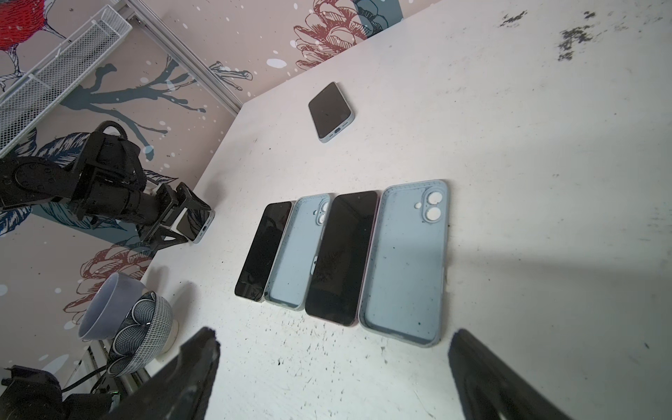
### which direction does the pale grey phone case seen at [402, 293] need to be dragged to reach the patterned bowl seen at [143, 344], right or left?
Left

### To be at the pale grey phone case seen at [402, 293], must the patterned bowl seen at [143, 344] go farther from the camera or closer to it?
Closer

